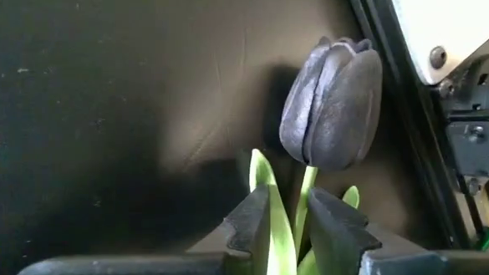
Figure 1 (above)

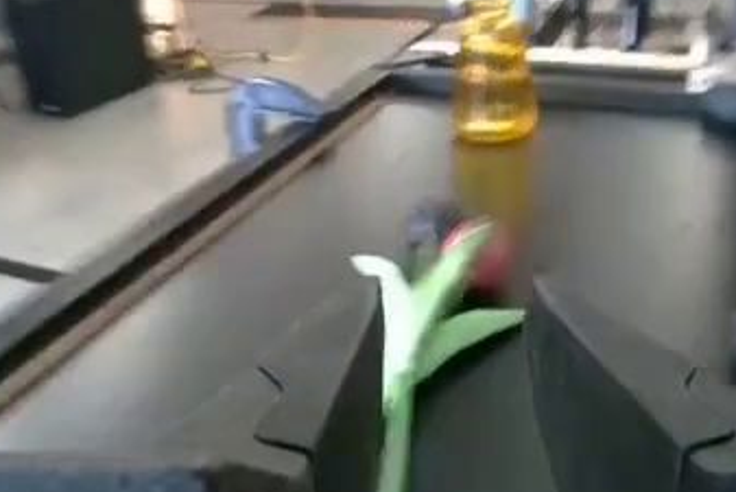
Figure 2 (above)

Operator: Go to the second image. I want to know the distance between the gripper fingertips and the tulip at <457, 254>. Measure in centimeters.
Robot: About 25.0 cm.
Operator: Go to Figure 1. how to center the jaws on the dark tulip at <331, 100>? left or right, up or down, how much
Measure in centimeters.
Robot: 1.0 cm right, then 4.0 cm up.
